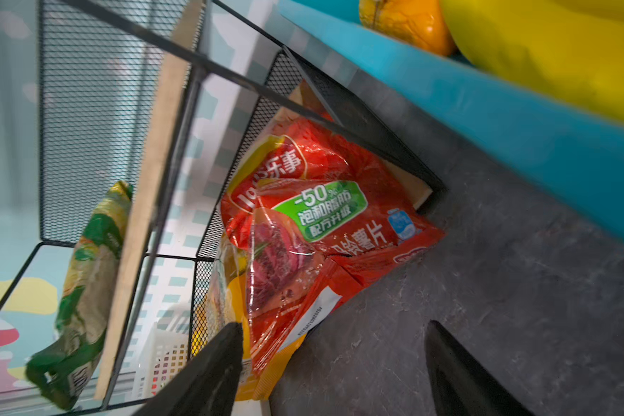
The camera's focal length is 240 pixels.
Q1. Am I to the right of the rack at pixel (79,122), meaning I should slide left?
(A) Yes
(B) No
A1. A

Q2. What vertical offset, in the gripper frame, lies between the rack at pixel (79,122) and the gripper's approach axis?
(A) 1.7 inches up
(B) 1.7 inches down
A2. A

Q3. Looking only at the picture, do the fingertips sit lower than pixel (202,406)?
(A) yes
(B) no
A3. B

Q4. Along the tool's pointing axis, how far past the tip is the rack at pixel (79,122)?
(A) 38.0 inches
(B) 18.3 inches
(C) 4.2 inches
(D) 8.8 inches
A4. D

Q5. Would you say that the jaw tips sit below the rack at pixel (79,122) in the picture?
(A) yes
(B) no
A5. A

